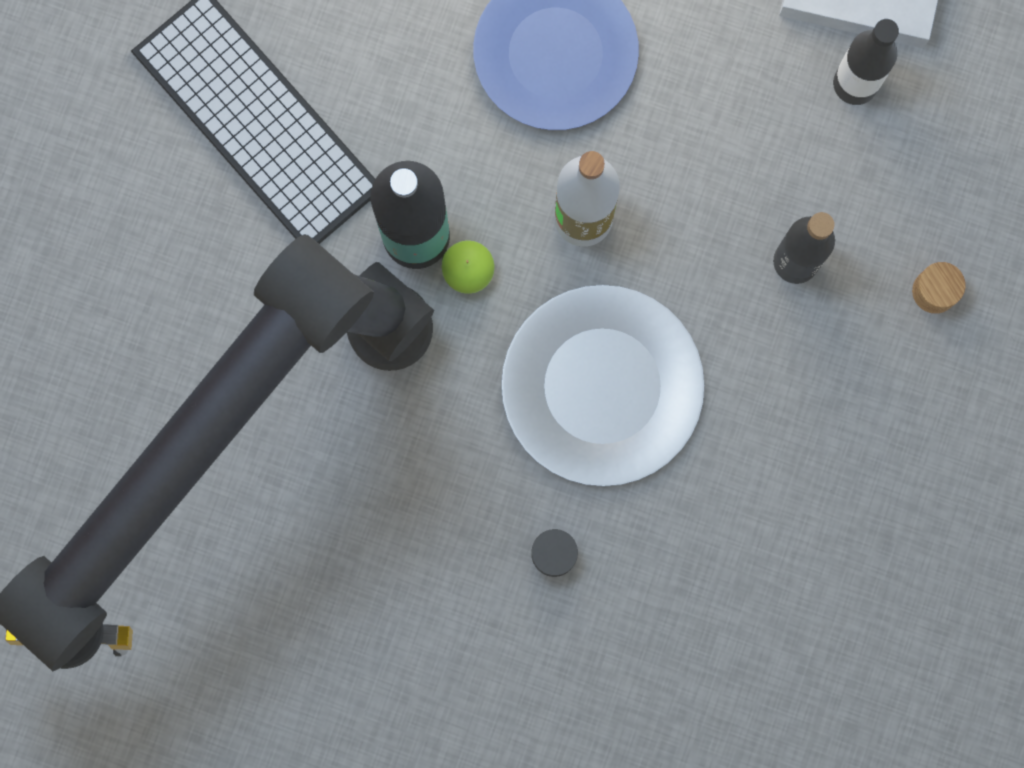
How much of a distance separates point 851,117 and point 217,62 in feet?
2.74

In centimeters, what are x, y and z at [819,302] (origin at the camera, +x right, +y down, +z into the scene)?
(39.9, -10.6, 272.0)

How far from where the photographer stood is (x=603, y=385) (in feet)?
8.86

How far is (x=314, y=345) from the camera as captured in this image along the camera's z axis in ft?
7.02

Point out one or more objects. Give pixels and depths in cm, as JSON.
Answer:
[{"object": "bottle", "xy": [586, 199], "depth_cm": 251.6}]

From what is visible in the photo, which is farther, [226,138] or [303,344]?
[226,138]

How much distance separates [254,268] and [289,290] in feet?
2.04

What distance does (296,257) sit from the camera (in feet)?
6.96

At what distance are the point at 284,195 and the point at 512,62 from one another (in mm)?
347

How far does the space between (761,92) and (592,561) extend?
655mm

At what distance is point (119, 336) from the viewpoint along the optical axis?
8.909ft

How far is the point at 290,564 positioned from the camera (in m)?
2.68

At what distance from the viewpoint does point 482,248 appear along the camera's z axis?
105.42 inches

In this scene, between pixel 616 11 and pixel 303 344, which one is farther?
pixel 616 11

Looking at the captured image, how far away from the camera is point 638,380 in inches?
106.40

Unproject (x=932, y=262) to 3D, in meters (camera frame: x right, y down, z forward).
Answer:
(0.547, -0.158, 2.726)

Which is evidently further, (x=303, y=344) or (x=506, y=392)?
(x=506, y=392)

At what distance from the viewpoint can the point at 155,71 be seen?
2.75m
